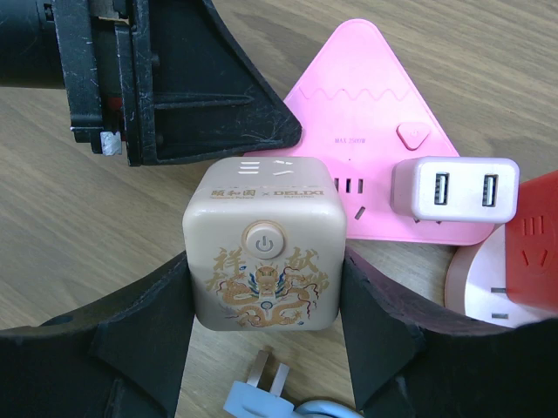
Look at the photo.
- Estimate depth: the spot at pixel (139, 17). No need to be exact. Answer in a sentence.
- The distance from the camera to the spot at pixel (139, 17) is 11 cm.
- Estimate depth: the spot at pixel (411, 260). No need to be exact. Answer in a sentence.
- The distance from the camera to the spot at pixel (411, 260) is 21 cm.
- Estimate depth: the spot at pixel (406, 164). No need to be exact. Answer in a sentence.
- The distance from the camera to the spot at pixel (406, 164) is 16 cm.
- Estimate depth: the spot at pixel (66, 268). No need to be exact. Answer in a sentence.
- The distance from the camera to the spot at pixel (66, 268) is 23 cm.
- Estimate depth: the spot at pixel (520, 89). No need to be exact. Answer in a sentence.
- The distance from the camera to the spot at pixel (520, 89) is 21 cm.
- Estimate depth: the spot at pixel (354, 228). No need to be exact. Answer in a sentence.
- The distance from the camera to the spot at pixel (354, 228) is 18 cm.
